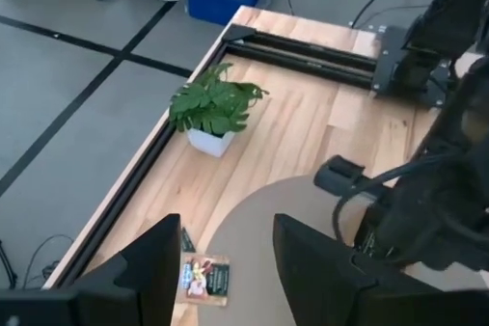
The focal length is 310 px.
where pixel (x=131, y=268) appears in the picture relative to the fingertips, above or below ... below
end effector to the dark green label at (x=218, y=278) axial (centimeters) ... 25.6
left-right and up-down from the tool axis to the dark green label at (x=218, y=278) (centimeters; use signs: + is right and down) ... 1.4, 22.2
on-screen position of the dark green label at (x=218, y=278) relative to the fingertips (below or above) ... below
